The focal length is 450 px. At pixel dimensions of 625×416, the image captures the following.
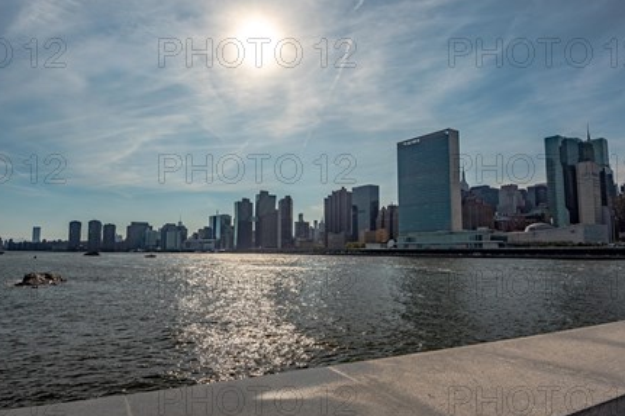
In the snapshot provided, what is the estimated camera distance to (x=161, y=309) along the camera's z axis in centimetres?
2702

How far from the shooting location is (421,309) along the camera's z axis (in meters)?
25.4

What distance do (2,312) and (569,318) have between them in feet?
97.5

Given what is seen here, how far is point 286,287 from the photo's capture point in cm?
4380

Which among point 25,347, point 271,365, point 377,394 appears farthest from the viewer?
point 25,347

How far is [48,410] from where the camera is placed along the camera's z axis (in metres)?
3.28

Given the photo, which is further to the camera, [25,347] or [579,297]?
[579,297]

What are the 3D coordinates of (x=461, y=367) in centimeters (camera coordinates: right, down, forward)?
(141, 152, 435)

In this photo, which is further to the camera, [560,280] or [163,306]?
[560,280]

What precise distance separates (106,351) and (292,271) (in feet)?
202

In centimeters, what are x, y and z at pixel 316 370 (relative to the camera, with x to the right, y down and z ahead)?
(4, 155, 432)

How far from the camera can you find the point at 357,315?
76.6ft

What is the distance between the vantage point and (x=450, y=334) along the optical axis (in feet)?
57.9

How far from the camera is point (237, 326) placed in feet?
68.2

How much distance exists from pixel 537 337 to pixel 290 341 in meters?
12.1

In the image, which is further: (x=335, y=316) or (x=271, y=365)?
(x=335, y=316)

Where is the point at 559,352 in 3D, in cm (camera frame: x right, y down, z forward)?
(259, 153, 485)

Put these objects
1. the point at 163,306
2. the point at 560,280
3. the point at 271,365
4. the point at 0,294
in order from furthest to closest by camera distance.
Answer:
the point at 560,280
the point at 0,294
the point at 163,306
the point at 271,365

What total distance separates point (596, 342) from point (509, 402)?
2.61 m

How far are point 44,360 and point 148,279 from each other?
45.8 meters

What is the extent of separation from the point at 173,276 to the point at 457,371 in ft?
216

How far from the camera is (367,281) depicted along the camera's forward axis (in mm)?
49225

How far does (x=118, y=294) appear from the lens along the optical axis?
118 feet
